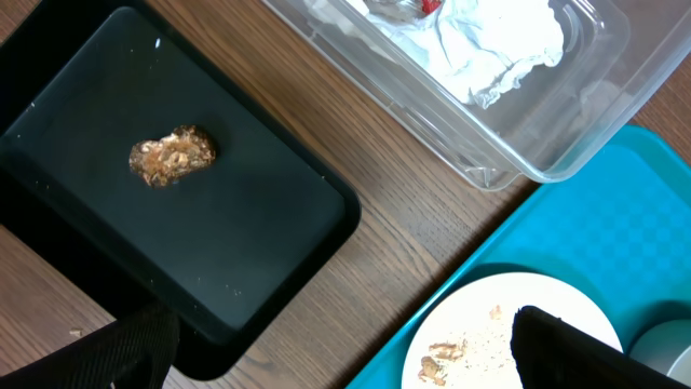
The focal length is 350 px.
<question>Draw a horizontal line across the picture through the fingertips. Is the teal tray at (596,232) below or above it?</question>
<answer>above</answer>
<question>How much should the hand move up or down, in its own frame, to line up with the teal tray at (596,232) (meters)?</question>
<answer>down by 0.094 m</answer>
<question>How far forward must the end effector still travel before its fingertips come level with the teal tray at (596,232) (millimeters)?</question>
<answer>194 mm</answer>
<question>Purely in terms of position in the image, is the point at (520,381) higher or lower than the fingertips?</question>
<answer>lower</answer>
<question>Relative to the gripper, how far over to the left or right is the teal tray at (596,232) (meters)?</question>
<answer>right by 0.223 m</answer>
